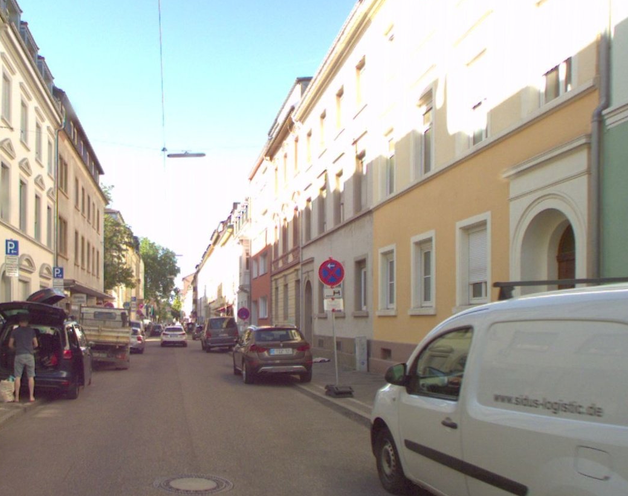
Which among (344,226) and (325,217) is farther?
(325,217)

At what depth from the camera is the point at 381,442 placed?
595 cm

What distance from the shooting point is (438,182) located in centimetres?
1472

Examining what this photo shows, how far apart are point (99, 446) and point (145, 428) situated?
1375 mm

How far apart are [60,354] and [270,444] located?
233 inches

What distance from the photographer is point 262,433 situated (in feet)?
26.7

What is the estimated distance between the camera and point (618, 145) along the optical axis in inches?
375

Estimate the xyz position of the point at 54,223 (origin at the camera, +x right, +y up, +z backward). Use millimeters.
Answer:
(-12999, 1389, -27685)

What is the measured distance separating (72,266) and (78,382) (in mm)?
23123

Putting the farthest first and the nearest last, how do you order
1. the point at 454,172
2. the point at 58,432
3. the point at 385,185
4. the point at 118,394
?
the point at 385,185 → the point at 454,172 → the point at 118,394 → the point at 58,432

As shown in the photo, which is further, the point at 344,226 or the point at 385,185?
the point at 344,226

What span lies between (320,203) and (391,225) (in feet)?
26.4

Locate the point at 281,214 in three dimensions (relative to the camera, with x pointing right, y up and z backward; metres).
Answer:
(-2.06, 1.75, -33.10)

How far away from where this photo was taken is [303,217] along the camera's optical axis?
27.9 meters

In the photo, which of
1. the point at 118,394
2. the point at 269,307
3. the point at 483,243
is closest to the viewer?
the point at 118,394

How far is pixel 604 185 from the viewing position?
32.0ft

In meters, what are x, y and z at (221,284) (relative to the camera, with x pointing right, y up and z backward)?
(-10.92, -4.06, -67.58)

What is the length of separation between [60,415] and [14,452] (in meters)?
2.95

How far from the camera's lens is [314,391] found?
13535 mm

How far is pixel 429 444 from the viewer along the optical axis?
15.8ft

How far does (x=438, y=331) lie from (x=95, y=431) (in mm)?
5156

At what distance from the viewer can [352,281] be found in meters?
20.6

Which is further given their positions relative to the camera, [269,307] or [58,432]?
[269,307]
